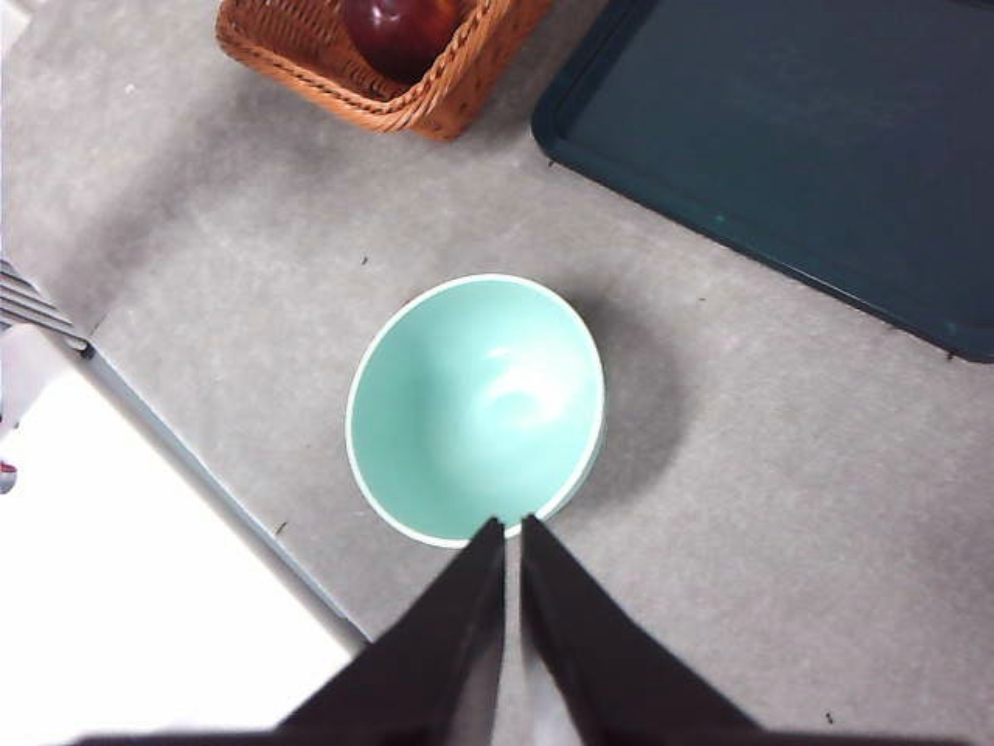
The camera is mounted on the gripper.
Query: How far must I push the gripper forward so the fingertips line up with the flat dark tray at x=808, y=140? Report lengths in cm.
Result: 24.6
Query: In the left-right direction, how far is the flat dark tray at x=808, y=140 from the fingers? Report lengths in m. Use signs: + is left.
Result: -0.141
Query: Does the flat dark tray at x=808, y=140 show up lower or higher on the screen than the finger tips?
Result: higher
